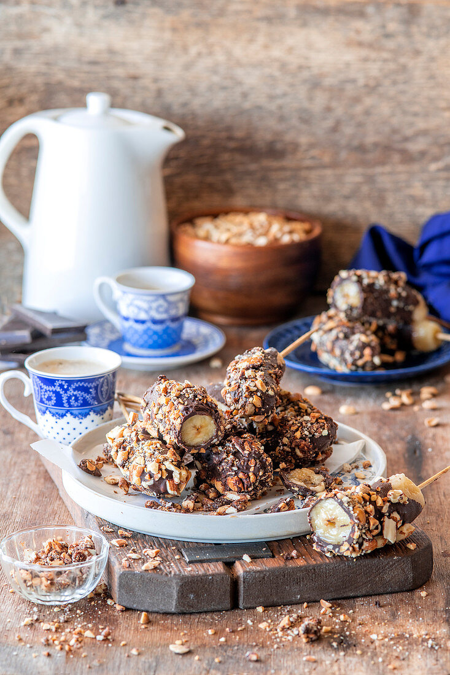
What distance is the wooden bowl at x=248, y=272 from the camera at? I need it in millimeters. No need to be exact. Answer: 1058 mm
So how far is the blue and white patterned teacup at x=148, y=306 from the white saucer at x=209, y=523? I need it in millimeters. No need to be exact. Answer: 317 mm
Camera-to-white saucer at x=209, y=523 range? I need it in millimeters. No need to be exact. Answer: 700 mm
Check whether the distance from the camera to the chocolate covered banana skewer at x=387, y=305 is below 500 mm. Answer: no
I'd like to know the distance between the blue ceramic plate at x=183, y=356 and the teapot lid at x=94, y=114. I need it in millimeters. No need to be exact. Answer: 243 mm
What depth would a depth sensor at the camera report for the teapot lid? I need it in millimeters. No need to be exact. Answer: 1042 mm
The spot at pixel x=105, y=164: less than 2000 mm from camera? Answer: yes
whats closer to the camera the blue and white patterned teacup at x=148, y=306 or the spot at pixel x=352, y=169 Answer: the blue and white patterned teacup at x=148, y=306
